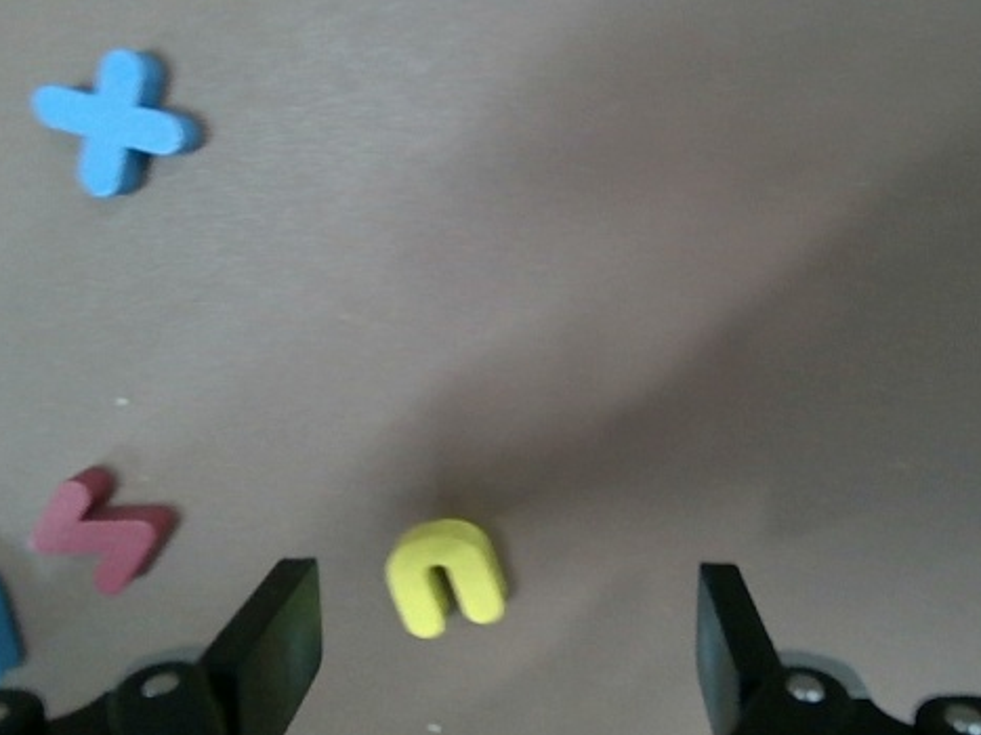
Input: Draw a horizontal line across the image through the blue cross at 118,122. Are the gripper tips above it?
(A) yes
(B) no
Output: B
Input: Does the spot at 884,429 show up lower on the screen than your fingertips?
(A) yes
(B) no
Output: B
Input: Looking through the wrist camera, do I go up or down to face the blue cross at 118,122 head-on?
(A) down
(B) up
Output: B
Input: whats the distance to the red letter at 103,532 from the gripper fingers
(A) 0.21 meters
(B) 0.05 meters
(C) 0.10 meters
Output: C
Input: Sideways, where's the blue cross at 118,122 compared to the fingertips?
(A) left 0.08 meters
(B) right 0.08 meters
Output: A
